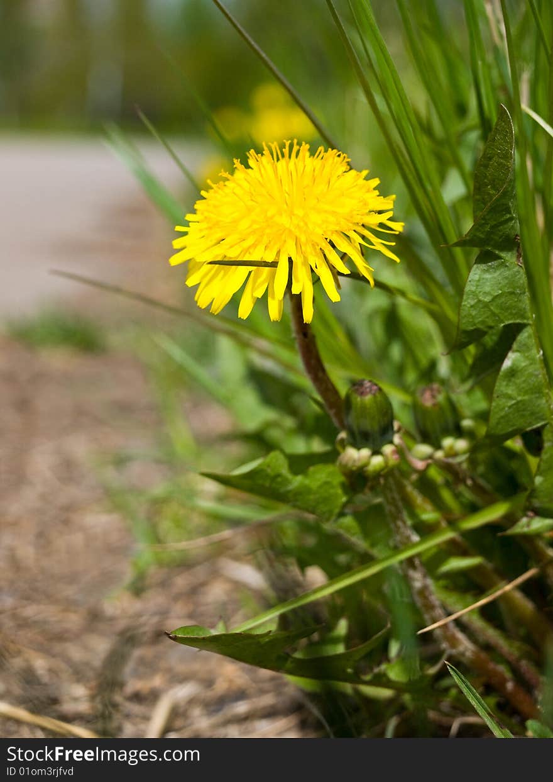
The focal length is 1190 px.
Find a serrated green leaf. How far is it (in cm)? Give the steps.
Pixel: (278, 655)
Opposite edges: (167, 634), (375, 662)
Apparent size = √((375 − 167)² + (662 − 634)²) = 210 px
Actual size ≈ 3.8 cm
Distance = focal length × actual size ÷ apparent size = 1190 × 3.8 ÷ 210 = 21.5 cm
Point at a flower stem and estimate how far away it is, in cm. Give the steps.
Pixel: (438, 613)
Opposite edges: (382, 482), (527, 718)
Apparent size = √((527 − 382)² + (718 − 482)²) = 277 px
Actual size ≈ 5.5 cm
Distance = focal length × actual size ÷ apparent size = 1190 × 5.5 ÷ 277 = 23.6 cm
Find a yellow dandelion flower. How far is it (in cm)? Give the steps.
Pixel: (283, 228)
Opposite edges: (172, 263), (392, 195)
Apparent size = √((392 − 172)² + (263 − 195)²) = 230 px
Actual size ≈ 3.9 cm
Distance = focal length × actual size ÷ apparent size = 1190 × 3.9 ÷ 230 = 20.2 cm
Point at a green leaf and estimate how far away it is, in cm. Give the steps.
Pixel: (389, 560)
Opposite edges: (235, 630), (523, 499)
Apparent size = √((523 − 235)² + (630 − 499)²) = 316 px
Actual size ≈ 6.0 cm
Distance = focal length × actual size ÷ apparent size = 1190 × 6.0 ÷ 316 = 22.6 cm
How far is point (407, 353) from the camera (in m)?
0.299
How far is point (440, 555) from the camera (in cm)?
25.0
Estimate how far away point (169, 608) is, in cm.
33.0
